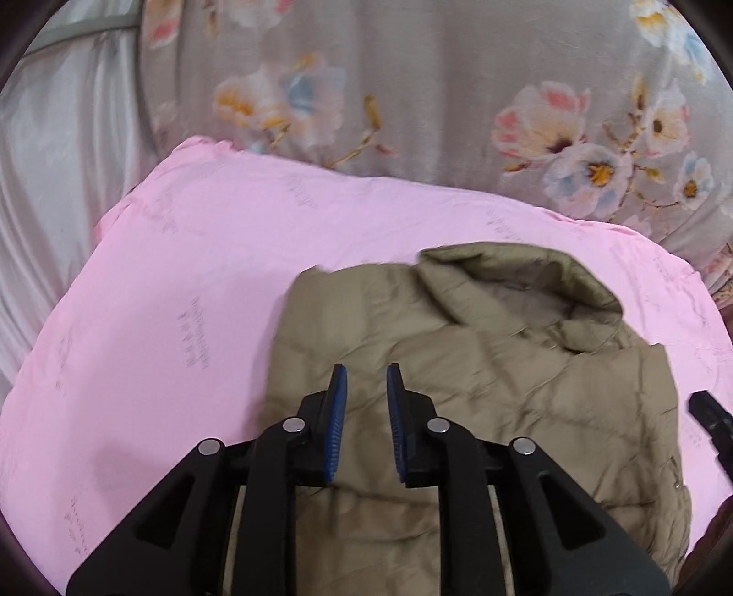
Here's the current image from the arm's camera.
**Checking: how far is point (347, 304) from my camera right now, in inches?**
Point (347, 304) sits about 11.2 inches away.

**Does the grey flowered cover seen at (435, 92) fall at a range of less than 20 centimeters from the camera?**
no

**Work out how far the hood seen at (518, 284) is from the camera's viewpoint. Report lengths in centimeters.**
That's 32.8 centimeters.

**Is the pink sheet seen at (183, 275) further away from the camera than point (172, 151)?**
no

